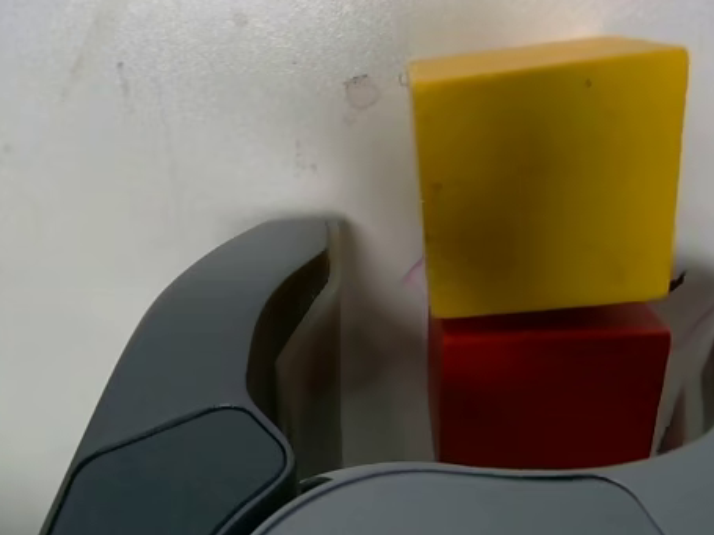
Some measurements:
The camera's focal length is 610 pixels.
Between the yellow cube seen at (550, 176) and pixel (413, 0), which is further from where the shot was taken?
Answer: pixel (413, 0)
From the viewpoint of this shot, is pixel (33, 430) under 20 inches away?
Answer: Yes
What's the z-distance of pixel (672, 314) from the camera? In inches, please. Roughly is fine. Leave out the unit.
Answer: 5
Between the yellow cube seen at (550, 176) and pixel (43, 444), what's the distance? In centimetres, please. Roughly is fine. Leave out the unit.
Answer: 15
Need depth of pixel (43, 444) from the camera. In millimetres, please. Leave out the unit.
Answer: 168
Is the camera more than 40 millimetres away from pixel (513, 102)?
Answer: Yes
